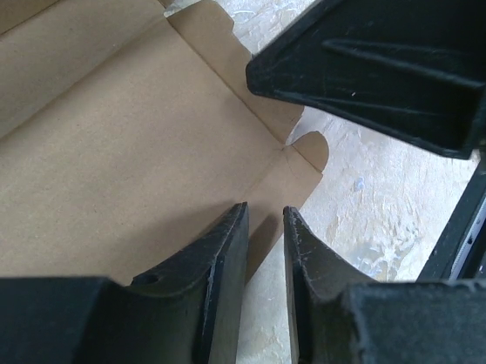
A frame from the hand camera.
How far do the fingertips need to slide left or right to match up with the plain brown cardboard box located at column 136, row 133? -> That's 5.1 cm to the left.
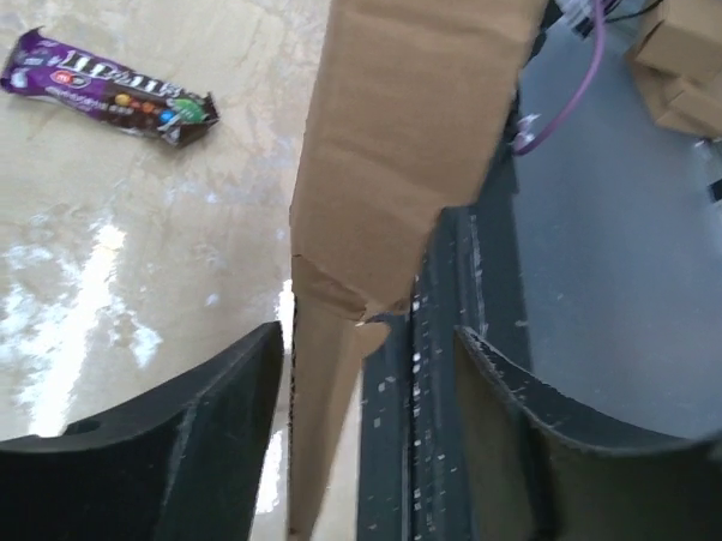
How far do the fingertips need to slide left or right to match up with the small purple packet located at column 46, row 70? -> That's 21.0 cm to the left.
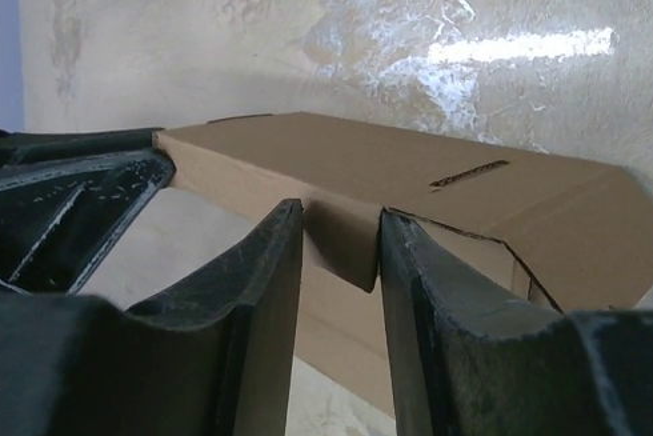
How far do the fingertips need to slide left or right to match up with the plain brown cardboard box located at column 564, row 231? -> That's 5.6 cm to the right.
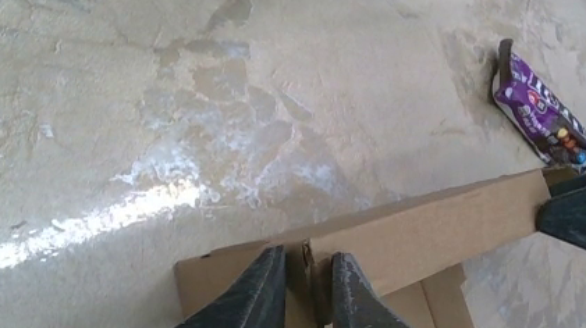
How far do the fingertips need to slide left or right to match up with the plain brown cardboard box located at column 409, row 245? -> That's 3.1 cm to the right.
